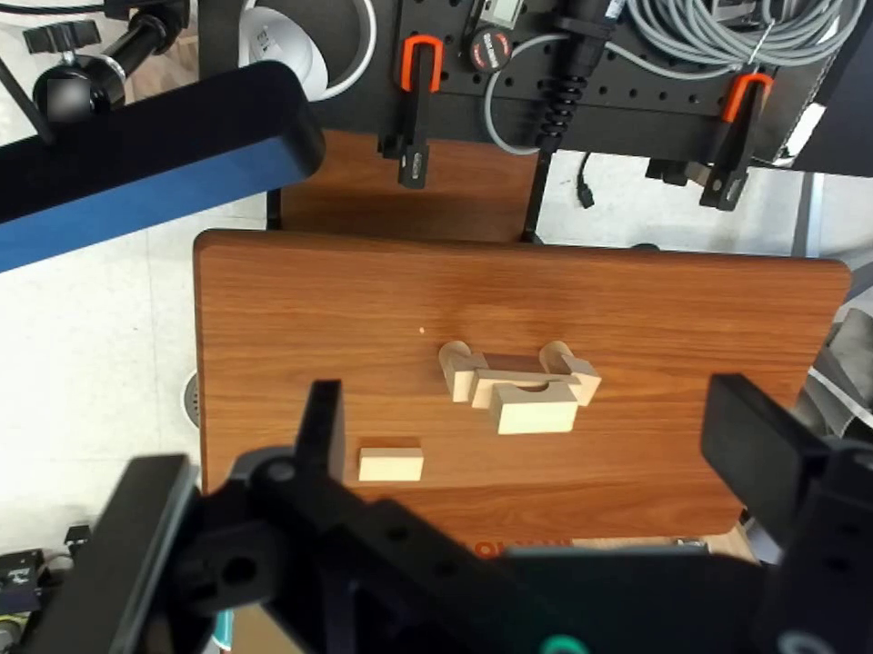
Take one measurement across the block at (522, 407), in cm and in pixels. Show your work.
True span ≈ 7.2 cm
Opposite edges: (491, 409), (577, 405)
Span in pixels = √((577 - 491)² + (409 - 405)²) = 86 px
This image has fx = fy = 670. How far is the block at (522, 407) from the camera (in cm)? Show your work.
Depth = focal length × true span / span in pixels = 670 × 7.2 / 86 = 56.1 cm
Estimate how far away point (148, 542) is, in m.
0.094
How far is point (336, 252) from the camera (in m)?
0.556
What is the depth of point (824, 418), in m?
0.889
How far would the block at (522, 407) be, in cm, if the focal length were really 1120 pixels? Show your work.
Depth = focal length × true span / span in pixels = 1120 × 7.2 / 86 = 93.8 cm
